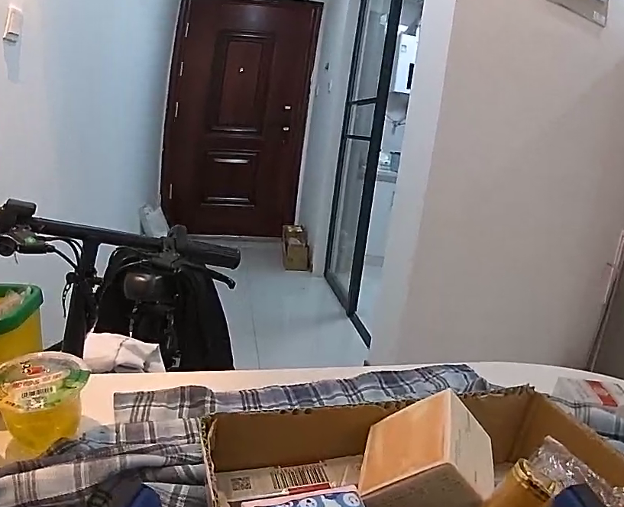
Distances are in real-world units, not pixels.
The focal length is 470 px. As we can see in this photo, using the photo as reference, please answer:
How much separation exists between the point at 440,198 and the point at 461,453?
1387 mm

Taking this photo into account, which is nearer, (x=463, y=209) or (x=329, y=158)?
(x=463, y=209)

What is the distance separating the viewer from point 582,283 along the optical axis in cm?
164.5

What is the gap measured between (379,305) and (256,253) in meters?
2.08

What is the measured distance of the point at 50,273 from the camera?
146.7 centimetres

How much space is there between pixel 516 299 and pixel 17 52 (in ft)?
5.99

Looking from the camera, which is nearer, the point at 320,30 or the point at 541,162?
the point at 541,162

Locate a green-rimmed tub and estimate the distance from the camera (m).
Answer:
(2, 325), 0.320 m

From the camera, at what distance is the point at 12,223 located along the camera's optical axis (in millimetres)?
552

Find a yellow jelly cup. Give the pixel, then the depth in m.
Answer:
(37, 402), 0.272 m

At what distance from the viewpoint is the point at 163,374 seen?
0.43 metres

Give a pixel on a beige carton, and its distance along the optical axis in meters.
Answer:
(428, 455), 0.180 meters

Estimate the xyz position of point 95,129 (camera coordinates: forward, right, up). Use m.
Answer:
(1.890, -0.954, 0.587)

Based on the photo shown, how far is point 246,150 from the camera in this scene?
12.909 ft

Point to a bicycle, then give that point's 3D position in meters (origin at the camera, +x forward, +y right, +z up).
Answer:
(128, 287), at (0.982, -0.404, -0.061)

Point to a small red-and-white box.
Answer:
[596,394]

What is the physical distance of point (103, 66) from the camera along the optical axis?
1837 mm

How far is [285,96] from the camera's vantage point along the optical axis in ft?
12.72

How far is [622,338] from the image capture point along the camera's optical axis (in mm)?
1571

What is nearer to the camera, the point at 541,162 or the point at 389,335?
the point at 541,162

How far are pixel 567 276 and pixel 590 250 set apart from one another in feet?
0.48

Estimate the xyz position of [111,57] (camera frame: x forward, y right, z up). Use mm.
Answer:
(1933, -939, 956)
